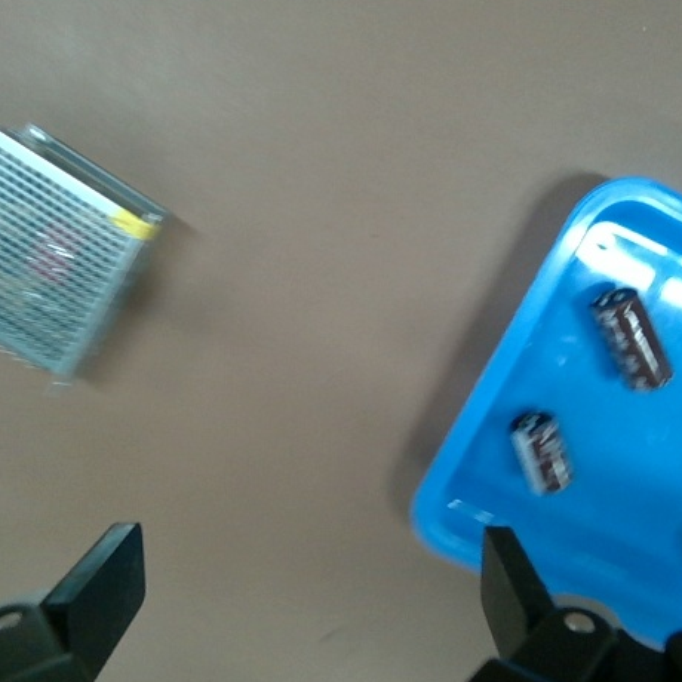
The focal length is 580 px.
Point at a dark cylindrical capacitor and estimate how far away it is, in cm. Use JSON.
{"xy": [618, 310], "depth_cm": 33.8}
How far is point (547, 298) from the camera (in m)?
0.337
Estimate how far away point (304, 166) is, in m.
0.350
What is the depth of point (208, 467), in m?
0.398
